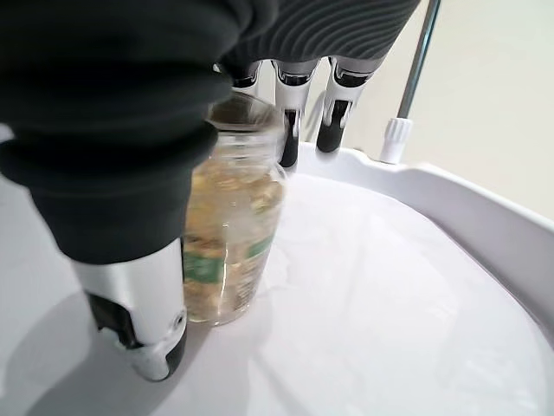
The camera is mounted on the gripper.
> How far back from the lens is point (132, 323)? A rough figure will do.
6 cm
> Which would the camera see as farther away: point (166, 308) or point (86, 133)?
point (166, 308)
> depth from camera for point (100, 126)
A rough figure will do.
4 cm
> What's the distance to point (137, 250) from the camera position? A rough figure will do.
5 cm
